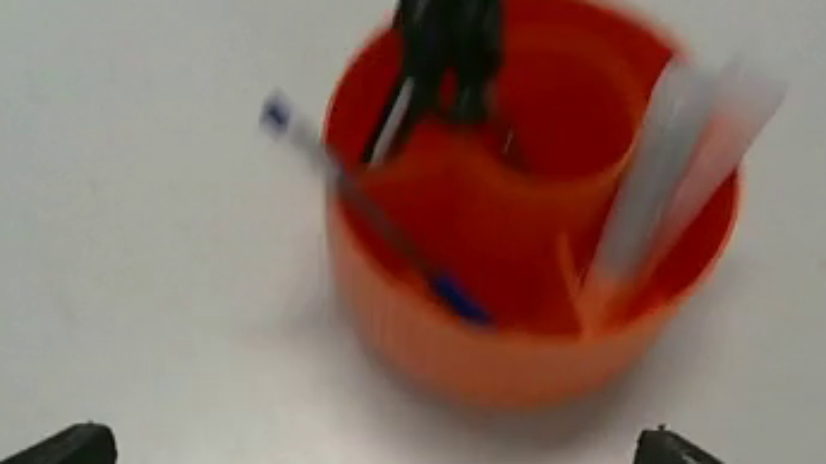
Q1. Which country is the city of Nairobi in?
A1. Nairobi is in Kenya.

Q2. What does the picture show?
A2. A blurry view of a round orange holder on a pale surface, with a pen, some black items and translucent strips or tubes in it, and dark gripper tips at the bottom corners.

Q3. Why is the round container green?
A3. It isn't green; it's orange.

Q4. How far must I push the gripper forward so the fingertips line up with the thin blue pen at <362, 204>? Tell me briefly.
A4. Around 0.165 m to go.

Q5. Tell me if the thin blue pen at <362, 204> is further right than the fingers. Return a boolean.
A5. False

